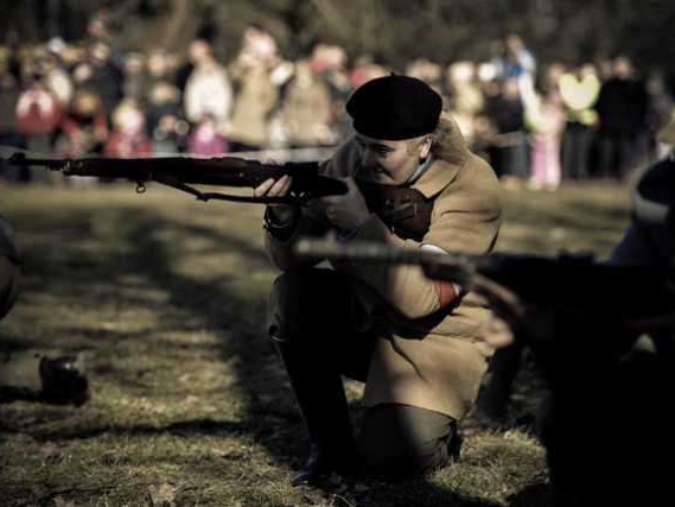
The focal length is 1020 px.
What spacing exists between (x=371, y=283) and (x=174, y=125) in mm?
15442

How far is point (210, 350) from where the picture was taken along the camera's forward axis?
24.4 feet

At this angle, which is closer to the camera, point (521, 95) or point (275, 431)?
point (275, 431)

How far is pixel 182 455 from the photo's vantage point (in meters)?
5.21

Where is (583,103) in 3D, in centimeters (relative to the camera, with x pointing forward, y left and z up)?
(2074, -500, 304)

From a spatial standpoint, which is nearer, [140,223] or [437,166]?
[437,166]

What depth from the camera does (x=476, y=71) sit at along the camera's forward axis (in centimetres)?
2020

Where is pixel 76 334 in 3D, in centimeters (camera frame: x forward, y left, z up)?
(799, 204, -63)

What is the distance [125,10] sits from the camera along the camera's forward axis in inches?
1276

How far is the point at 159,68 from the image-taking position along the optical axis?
65.3ft

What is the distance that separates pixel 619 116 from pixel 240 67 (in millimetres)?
7787

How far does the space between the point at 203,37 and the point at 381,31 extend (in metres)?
5.85

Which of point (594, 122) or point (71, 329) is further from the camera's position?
point (594, 122)

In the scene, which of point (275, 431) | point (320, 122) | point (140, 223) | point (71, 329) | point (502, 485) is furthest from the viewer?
point (320, 122)

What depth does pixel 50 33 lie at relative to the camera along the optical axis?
1290 inches

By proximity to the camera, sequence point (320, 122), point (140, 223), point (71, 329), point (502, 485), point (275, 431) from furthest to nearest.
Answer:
point (320, 122) > point (140, 223) > point (71, 329) > point (275, 431) > point (502, 485)

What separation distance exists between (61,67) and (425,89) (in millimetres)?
16660

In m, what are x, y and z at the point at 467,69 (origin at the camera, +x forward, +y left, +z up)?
(19.31, -2.47, 3.48)

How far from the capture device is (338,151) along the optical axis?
504 centimetres

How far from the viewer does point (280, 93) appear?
19.2 meters

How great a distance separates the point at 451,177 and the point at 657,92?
23.2 meters

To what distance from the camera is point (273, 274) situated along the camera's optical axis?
407 inches

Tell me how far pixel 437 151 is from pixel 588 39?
118 feet
